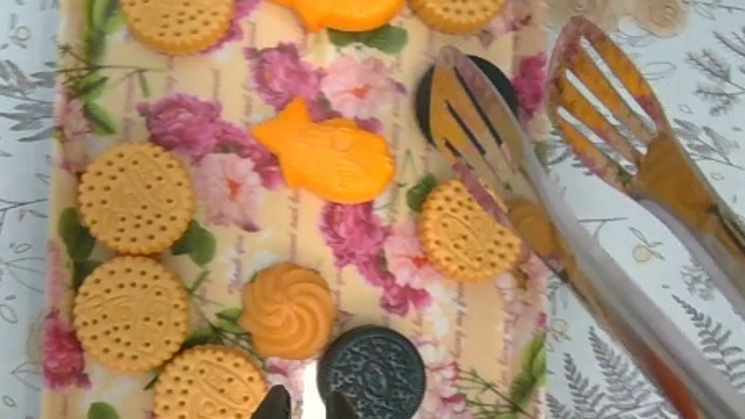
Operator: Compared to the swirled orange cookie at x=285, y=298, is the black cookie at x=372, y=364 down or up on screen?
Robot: down
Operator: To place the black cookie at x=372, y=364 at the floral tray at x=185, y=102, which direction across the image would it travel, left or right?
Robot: left
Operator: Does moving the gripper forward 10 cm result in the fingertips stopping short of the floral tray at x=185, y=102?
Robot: yes
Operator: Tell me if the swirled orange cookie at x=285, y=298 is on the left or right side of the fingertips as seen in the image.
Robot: left
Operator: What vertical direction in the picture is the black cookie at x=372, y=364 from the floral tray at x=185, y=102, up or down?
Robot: down
